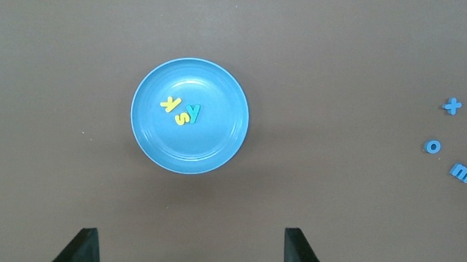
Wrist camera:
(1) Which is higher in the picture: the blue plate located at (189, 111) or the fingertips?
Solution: the blue plate located at (189, 111)
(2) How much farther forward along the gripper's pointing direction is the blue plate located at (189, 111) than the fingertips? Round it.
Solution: 38 cm
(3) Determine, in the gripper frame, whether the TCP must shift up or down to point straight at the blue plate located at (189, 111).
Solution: up
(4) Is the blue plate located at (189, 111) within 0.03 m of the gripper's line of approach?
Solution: no
